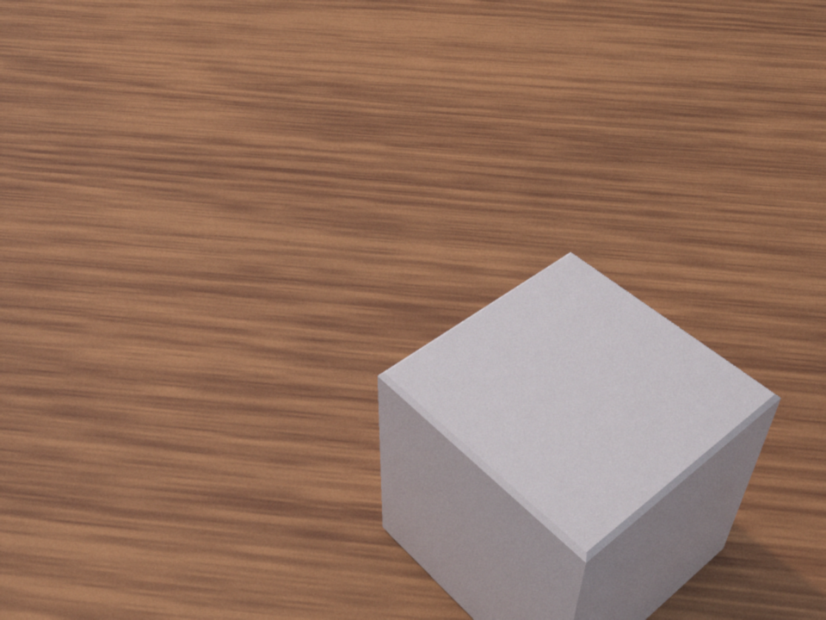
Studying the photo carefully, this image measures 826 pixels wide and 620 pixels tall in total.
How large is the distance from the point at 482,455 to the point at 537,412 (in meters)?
0.01

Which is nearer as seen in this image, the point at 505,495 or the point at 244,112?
the point at 505,495

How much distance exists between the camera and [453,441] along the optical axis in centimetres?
18.5

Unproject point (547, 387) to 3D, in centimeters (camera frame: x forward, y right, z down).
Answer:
(19.3, 2.4, 1.4)

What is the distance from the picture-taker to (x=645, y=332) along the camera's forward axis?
0.664 feet

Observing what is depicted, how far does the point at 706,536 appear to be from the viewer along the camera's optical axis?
212mm

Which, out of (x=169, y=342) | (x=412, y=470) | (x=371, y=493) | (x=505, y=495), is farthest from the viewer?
(x=169, y=342)

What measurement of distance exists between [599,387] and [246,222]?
14.4 cm

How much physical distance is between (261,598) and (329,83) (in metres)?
0.19

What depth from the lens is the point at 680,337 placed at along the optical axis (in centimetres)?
20.2

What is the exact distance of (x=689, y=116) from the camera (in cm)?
34.1

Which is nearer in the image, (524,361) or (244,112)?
(524,361)

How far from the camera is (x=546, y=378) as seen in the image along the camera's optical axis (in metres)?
0.19

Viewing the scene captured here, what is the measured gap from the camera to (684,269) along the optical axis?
0.29 metres

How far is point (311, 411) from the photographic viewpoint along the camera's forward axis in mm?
256

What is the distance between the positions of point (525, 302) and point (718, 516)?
0.06 m

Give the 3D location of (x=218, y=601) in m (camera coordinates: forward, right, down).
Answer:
(0.220, -0.040, 0.060)
